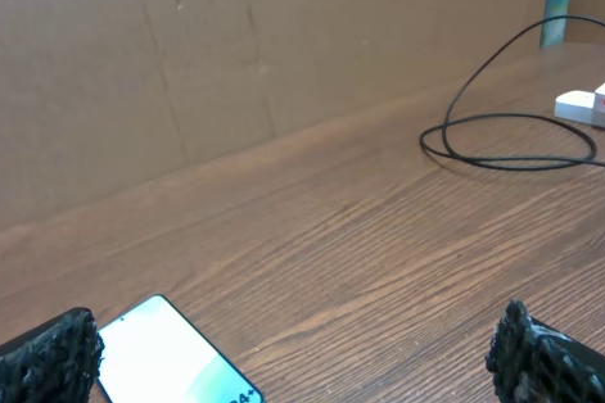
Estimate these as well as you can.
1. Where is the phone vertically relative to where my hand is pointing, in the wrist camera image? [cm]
down: 18
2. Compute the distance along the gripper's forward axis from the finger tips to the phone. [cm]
13
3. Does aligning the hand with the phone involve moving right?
no
